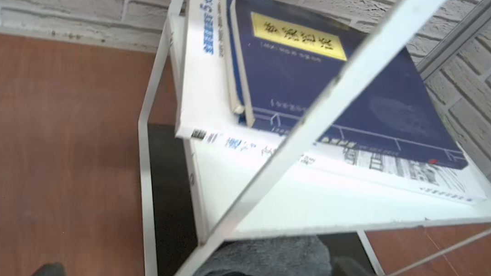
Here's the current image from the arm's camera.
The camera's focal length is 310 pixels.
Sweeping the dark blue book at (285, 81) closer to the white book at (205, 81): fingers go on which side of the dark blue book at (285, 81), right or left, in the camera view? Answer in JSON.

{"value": "right"}

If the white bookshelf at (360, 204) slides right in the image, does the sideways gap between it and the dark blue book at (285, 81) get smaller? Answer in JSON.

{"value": "no"}

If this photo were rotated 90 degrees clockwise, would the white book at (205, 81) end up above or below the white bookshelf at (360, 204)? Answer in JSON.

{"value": "above"}

